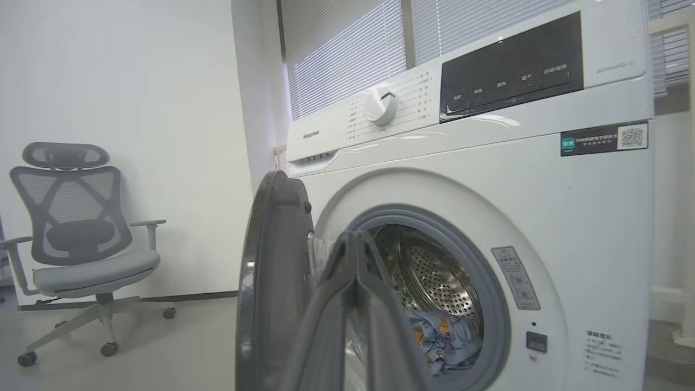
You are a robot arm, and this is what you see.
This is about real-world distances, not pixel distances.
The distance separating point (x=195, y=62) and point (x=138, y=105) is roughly 0.37 m.
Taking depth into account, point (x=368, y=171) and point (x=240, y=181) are 1.22 m apart.
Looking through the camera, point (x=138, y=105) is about 1.36 m away.
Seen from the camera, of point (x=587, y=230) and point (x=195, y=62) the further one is point (x=195, y=62).
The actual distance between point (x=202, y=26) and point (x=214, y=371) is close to 1.63 m.
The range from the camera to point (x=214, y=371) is 0.91 m.
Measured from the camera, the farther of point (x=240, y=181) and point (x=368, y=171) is point (x=240, y=181).
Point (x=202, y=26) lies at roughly 1.39 m from the camera.
